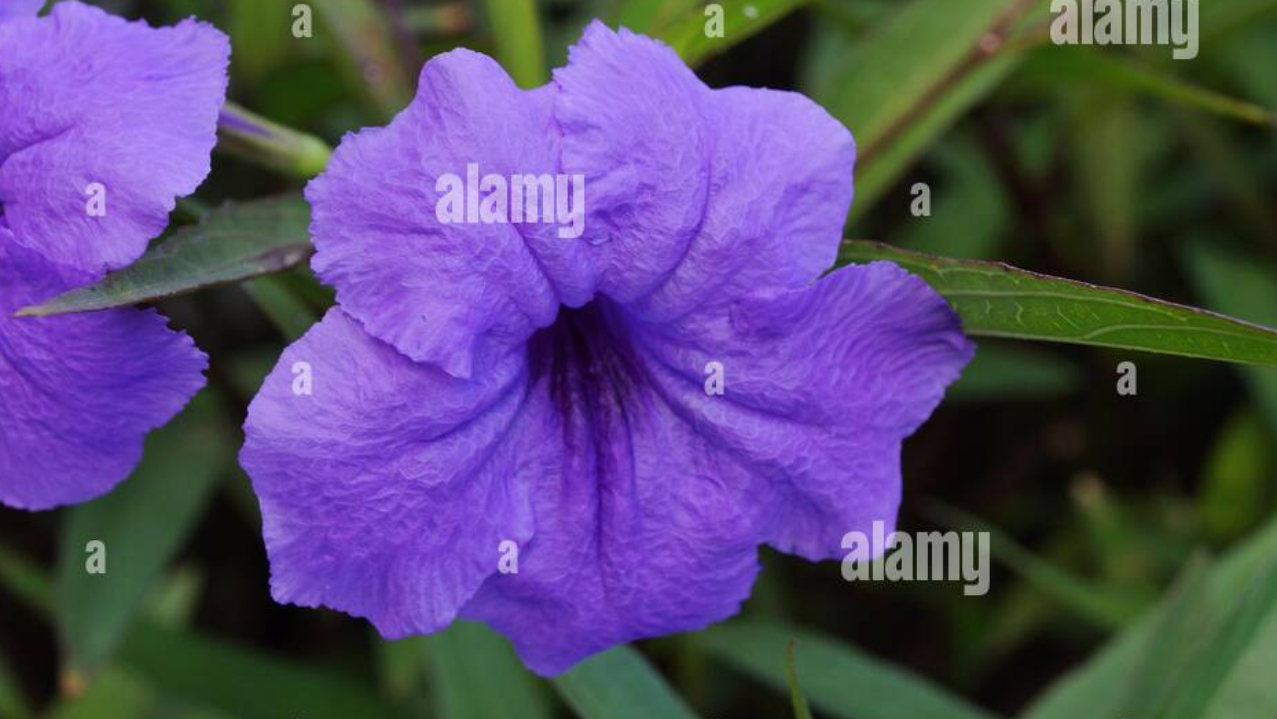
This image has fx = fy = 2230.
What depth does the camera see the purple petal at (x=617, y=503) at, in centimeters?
16.2

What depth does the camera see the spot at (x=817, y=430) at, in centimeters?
15.9

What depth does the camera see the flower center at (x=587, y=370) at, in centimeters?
16.5

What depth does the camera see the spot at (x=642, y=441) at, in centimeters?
16.3

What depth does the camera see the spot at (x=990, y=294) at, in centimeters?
15.9

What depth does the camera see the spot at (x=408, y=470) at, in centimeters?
15.5

